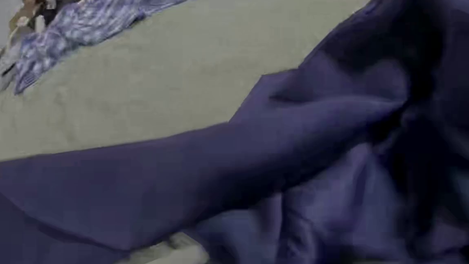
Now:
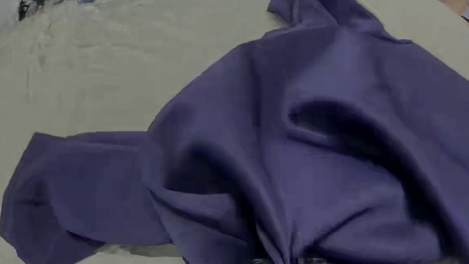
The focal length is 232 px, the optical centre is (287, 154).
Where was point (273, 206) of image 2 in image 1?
moved
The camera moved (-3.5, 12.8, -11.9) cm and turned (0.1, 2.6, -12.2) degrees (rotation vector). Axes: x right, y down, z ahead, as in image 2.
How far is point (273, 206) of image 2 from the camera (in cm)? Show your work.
Same point in image 1: it moved, so can't triangulate
Depth ≈ 10.1 cm
